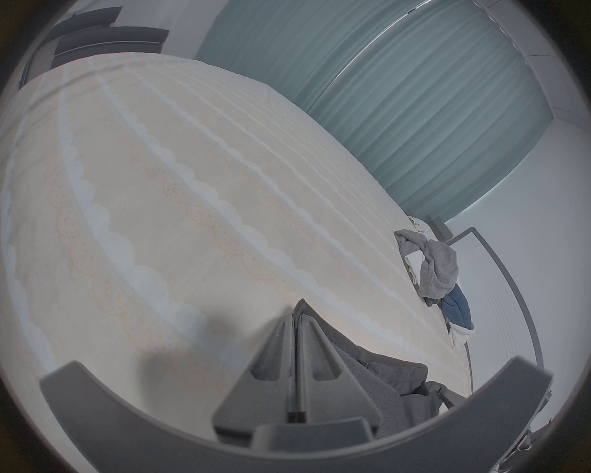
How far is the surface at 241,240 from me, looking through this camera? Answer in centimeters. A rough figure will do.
12 cm
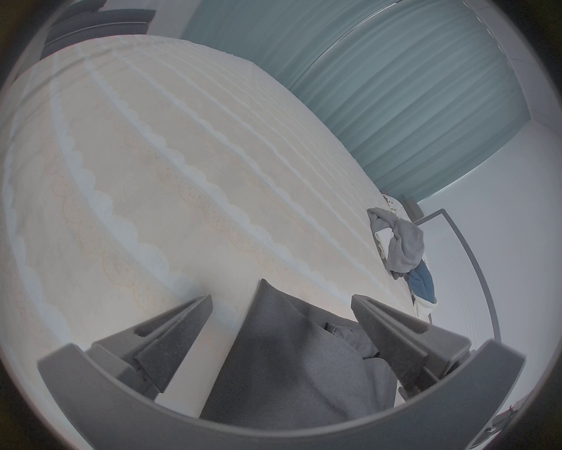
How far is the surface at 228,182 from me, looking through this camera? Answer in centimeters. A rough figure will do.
15 cm
